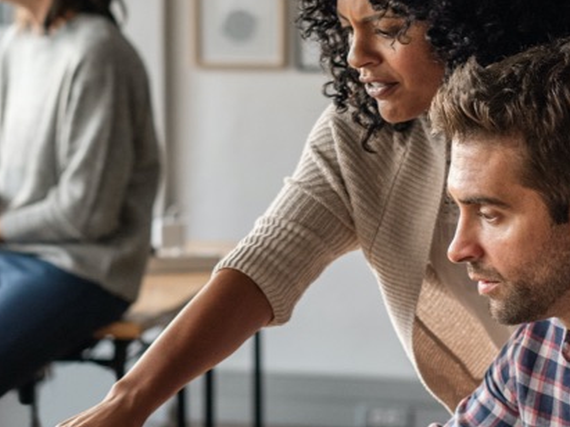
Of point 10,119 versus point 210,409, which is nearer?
point 10,119

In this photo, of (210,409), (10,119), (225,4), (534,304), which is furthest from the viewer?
(225,4)

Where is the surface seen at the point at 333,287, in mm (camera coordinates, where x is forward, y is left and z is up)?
(5616, -145, -225)

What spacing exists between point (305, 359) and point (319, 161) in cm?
357

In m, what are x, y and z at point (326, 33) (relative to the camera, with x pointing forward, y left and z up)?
(2.18, -0.05, 0.21)

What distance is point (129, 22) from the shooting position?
5593 mm

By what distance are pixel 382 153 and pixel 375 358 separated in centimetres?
355

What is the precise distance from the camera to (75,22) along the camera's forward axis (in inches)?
147

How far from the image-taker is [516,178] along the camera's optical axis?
1.52m

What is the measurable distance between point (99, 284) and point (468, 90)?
217 centimetres

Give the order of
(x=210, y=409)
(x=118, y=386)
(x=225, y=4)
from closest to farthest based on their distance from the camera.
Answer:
(x=118, y=386)
(x=210, y=409)
(x=225, y=4)

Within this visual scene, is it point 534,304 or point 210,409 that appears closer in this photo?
point 534,304

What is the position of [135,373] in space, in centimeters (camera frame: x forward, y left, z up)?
(186, 15, -16)

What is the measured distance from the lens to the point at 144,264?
373 cm

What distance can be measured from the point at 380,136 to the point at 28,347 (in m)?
1.62

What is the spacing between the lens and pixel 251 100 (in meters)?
5.56

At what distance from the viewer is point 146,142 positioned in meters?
3.75

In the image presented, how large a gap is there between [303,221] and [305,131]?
11.4ft

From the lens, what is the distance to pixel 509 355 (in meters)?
1.68

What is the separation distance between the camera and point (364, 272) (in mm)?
5593

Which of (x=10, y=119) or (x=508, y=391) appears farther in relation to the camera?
(x=10, y=119)

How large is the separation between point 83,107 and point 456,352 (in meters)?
1.66

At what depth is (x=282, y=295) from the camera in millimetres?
2063
